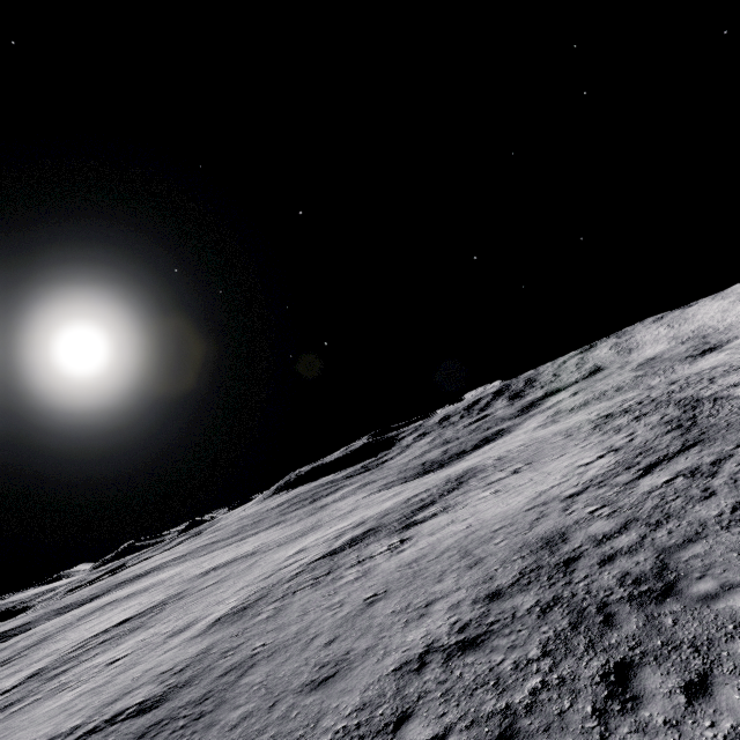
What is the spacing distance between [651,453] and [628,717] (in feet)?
43.9

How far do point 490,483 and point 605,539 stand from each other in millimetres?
13261

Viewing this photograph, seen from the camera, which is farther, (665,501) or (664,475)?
(664,475)

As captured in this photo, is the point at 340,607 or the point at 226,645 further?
the point at 226,645

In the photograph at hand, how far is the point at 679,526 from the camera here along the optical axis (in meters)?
9.44

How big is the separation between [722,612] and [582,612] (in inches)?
92.8

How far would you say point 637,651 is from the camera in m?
6.38

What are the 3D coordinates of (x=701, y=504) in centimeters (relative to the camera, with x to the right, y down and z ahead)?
(897, 365, 1002)

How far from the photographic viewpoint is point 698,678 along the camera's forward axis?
5492mm

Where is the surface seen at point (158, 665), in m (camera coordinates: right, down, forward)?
(-9.13, 12.79, 16.02)

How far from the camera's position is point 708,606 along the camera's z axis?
21.8 feet

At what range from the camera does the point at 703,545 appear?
832 cm

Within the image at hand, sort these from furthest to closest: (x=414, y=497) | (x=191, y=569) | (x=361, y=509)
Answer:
1. (x=191, y=569)
2. (x=361, y=509)
3. (x=414, y=497)

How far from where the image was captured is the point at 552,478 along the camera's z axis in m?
18.6

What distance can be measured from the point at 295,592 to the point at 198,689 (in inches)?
248

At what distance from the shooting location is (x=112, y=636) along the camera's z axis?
26.3 m

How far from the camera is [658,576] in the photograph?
7.95 m

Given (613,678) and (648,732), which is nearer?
(648,732)

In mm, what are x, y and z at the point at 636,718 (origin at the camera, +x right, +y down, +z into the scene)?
(3835, 5016, 5324)

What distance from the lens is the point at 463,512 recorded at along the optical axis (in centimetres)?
1919

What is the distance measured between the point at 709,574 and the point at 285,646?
39.3 ft

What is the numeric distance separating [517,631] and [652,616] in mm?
2630

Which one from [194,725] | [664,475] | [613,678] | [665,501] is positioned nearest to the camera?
[613,678]
